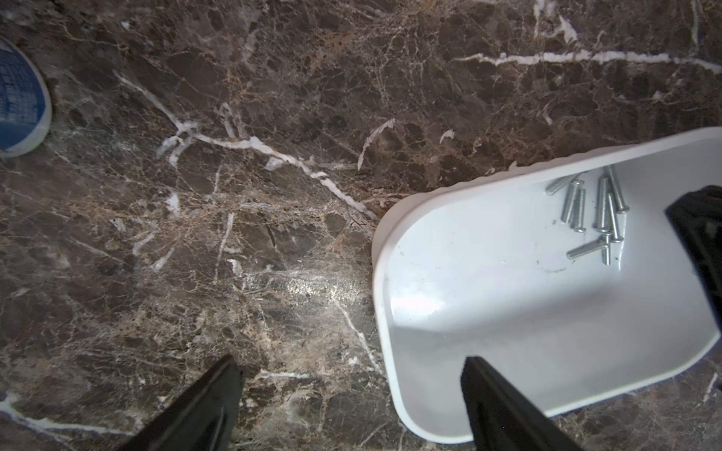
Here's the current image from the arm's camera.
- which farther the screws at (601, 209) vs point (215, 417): The screws at (601, 209)
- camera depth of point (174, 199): 173 millimetres
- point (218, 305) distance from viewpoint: 195 millimetres
